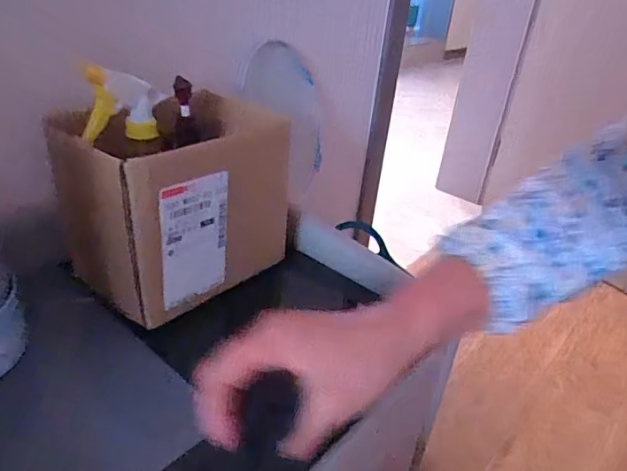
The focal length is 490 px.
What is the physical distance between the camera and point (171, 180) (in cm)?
42.2

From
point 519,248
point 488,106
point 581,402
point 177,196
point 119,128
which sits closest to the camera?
point 519,248

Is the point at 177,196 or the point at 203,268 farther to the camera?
the point at 203,268

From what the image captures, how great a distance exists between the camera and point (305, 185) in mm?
1154

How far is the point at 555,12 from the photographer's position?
4.433 ft

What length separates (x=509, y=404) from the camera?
38.70 inches

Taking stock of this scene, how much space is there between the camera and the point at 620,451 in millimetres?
937

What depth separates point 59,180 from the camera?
493 millimetres

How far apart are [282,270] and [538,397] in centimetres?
69.0

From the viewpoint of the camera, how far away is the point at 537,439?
92.9cm

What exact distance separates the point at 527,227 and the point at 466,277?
0.06m

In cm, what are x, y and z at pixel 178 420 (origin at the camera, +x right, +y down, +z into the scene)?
(-14.3, 19.6, 52.2)

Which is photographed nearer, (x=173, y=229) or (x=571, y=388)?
(x=173, y=229)

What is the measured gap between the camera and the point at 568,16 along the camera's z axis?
1367 millimetres

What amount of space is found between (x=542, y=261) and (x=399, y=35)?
1.07 metres

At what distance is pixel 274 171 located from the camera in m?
0.57

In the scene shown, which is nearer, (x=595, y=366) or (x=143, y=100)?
(x=143, y=100)

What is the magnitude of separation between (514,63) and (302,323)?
152.4 centimetres

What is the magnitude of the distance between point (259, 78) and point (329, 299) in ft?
1.59

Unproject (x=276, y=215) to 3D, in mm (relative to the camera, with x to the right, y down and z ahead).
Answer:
(-44, -24, 587)

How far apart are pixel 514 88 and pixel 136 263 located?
148.2cm

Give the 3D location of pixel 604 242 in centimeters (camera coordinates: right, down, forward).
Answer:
(19.7, 0.4, 33.4)

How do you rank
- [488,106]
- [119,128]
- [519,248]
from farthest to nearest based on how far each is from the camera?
1. [488,106]
2. [119,128]
3. [519,248]
